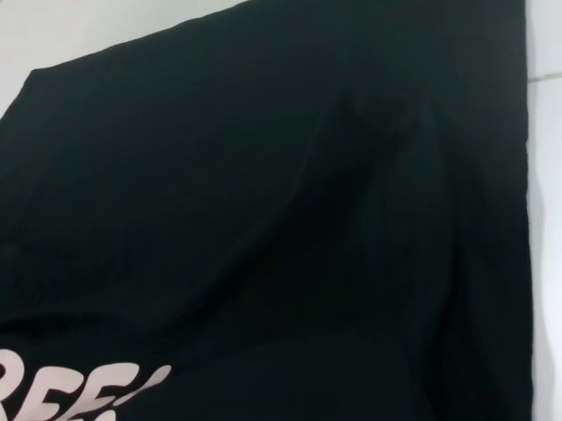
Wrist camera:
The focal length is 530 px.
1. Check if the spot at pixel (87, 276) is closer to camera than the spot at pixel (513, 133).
no
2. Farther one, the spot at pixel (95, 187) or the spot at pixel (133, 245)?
The spot at pixel (95, 187) sits farther back.
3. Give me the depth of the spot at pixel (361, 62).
Its depth is about 15.0 in.
